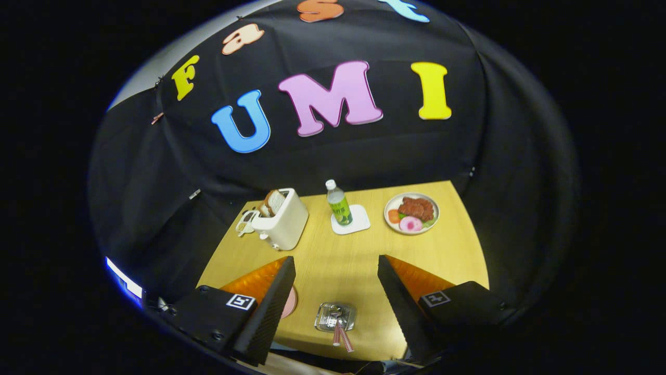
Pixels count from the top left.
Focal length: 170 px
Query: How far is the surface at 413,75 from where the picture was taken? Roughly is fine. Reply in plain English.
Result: About 43 cm.
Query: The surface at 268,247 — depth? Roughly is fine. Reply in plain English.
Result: Looks like 64 cm.
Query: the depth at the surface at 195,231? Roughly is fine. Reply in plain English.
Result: The depth is 87 cm.
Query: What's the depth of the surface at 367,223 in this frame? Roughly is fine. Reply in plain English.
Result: About 60 cm.
